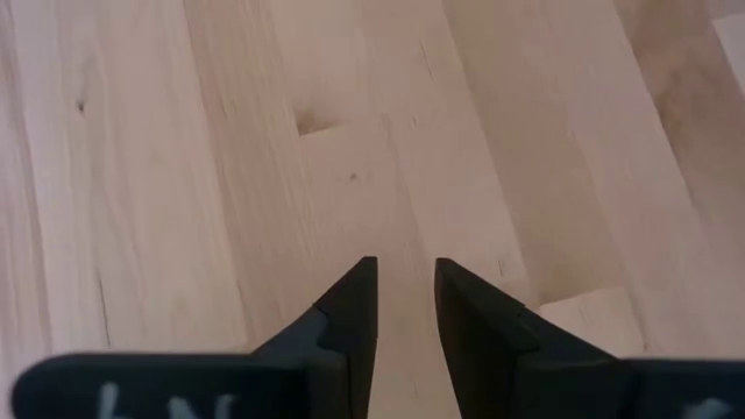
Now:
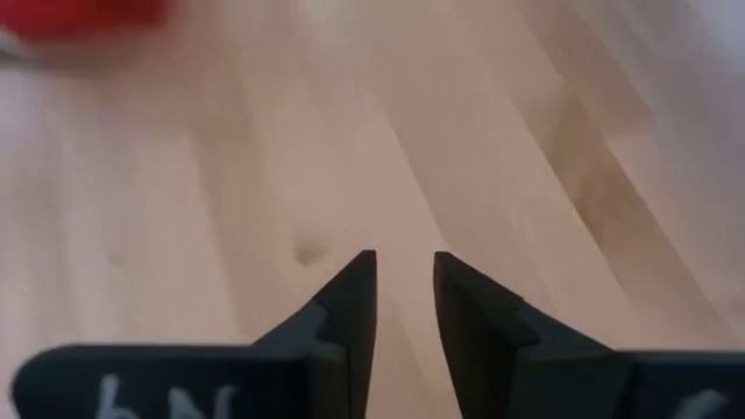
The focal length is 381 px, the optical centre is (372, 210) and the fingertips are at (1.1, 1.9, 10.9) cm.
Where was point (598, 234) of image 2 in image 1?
[676, 135]
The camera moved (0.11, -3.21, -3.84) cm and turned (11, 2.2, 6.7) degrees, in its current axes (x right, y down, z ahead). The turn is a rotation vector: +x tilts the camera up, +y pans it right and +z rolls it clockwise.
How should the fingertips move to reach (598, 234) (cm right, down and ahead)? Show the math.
In image 1: (676, 135)
Lens distortion: small
Without the rotation = (676, 135) rotated by (-11, -2.2, -6.7) degrees = (639, 178)
Disparity in y = 178 − 234 = -56 px
Pixels from centre = 178 − 210 = -32 px
Depth = (focal length × move down − pixels from centre × move ahead) ÷ disparity = (381 × (-3.21) − (-32) × (-3.84)) ÷ (-56) = (-1223.01 − 122.88) ÷ (-56) = -1345.89 ÷ (-56) = 24.0 cm
Right of the camera ≈ 14.5 cm
Down from the camera ≈ 1.5 cm
Offset = (right, down, depth) − fingertips = (14.5, 1.5, 24.0) − (1.1, 1.9, 10.9) = (13.4, -0.4, 13.1) cm
Would closing now pinch that exact spot? no
